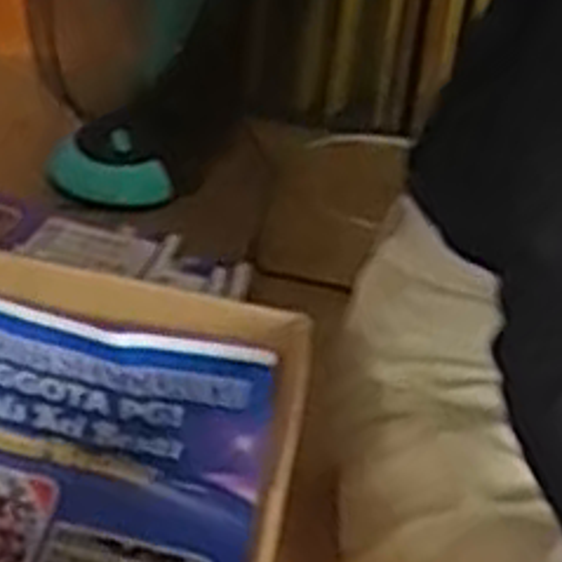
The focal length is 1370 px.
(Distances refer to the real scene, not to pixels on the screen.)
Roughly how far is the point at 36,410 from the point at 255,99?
2.546 ft

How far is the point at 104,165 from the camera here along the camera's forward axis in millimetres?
1227

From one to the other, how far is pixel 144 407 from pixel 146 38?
58.1 centimetres

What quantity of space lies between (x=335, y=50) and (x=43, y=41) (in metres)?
0.34

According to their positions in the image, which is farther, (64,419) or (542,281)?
(64,419)

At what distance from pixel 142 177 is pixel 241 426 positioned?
49.0 centimetres

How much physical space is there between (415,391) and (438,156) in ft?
0.44

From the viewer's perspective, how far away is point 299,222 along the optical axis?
1.21m

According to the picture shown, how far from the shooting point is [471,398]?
0.78 meters

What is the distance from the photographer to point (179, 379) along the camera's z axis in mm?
776

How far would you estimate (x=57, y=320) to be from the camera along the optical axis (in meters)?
0.79

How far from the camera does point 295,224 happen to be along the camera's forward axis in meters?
1.21

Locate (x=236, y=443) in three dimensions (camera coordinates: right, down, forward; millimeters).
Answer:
(-26, 91, 782)

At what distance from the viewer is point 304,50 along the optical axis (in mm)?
1492

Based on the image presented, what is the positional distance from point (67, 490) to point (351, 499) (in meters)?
0.17

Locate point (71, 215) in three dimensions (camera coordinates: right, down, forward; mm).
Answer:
(-185, -58, 1201)

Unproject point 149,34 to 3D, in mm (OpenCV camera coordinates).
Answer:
(-122, -230, 1262)

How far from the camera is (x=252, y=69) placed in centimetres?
149.9

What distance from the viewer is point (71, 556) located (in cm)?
75.9
